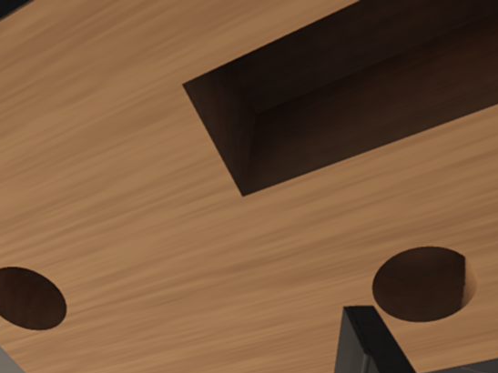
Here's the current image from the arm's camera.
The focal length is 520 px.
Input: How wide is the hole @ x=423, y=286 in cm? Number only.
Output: 3
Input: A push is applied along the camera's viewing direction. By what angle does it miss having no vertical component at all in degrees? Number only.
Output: 60
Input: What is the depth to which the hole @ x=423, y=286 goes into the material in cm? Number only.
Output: 2
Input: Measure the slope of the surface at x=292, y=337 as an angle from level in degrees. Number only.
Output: 0
